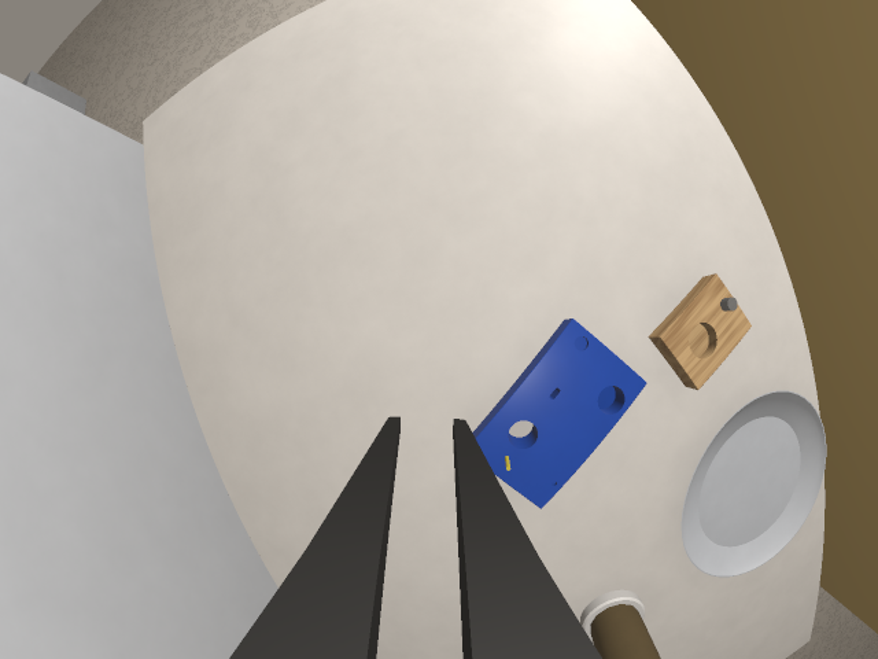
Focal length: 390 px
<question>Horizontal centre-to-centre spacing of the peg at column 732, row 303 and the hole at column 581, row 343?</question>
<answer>Approx. 187 millimetres</answer>
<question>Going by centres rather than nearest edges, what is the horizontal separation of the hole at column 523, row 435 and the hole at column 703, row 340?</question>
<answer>Approx. 226 millimetres</answer>
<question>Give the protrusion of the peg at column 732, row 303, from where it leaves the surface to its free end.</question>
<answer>Approx. 16 millimetres</answer>
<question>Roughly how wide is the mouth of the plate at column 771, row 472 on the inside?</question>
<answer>Approx. 263 millimetres</answer>
